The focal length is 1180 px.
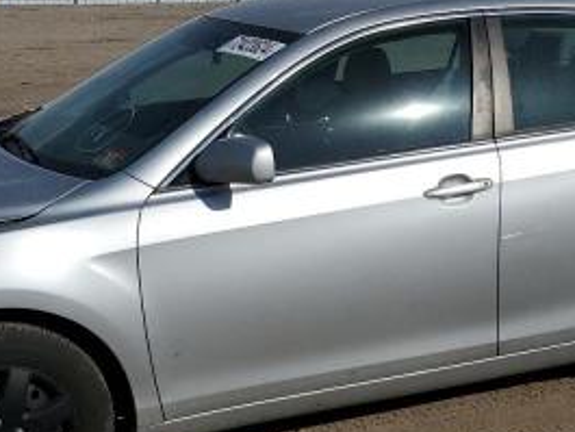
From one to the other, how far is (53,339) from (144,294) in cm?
31

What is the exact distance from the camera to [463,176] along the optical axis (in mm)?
4010

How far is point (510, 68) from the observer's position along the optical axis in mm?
4251

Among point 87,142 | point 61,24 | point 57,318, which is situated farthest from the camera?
point 61,24

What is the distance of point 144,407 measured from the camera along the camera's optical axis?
3.69 m

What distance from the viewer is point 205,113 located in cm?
385

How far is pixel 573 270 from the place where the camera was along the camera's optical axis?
13.8 ft

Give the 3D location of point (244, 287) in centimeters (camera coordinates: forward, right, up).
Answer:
(371, -14, -23)

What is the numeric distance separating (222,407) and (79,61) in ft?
53.2

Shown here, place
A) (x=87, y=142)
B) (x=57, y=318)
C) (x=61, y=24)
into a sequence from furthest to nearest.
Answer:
(x=61, y=24)
(x=87, y=142)
(x=57, y=318)

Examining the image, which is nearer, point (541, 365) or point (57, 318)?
point (57, 318)

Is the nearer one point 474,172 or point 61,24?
point 474,172

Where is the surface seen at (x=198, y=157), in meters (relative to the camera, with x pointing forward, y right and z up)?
(3.72, -0.28, 0.18)

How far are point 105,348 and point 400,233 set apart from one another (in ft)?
3.42

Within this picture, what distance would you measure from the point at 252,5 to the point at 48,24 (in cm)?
2703

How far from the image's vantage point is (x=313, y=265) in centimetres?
378

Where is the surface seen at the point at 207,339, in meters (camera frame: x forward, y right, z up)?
(3.69, -0.25, -0.39)

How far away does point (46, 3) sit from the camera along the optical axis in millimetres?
43537

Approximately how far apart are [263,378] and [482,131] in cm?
116

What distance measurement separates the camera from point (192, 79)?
427 cm

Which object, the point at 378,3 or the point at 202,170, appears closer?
the point at 202,170

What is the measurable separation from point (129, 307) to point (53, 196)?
1.39ft

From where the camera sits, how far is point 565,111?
4.30m
